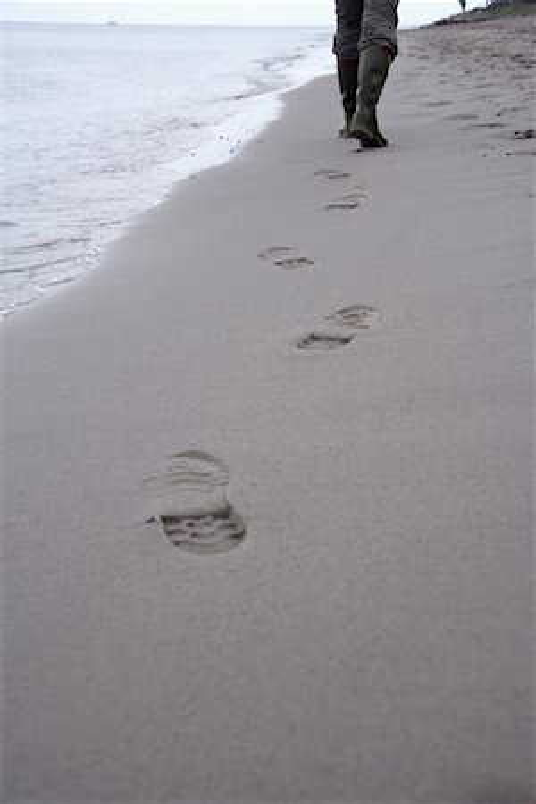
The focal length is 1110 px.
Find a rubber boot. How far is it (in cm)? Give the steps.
Location: (370, 95)
Edges: (365, 147), (376, 45)
Span in the image = sqrt((376 - 365)**2 + (147 - 45)**2) = 103 px
Actual span ~ 36.0 cm
Distance = focal length * actual span / span in the image = 1110 * 36.0 / 103 = 388.0 cm
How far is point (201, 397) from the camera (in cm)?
238.2
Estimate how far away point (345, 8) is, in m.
4.132
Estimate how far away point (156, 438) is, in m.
2.297
